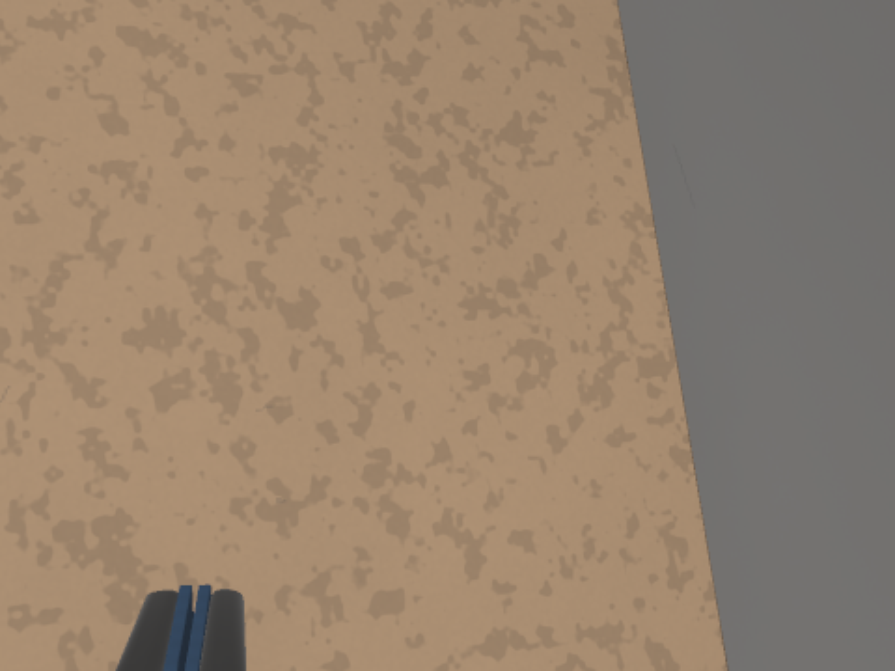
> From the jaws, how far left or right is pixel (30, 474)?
1.8 cm to the left.
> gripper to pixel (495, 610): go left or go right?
Right.
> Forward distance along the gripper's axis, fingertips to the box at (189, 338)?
2.3 cm.
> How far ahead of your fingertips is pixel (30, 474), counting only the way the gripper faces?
1.1 cm.
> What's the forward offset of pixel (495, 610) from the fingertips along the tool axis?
1.8 cm.
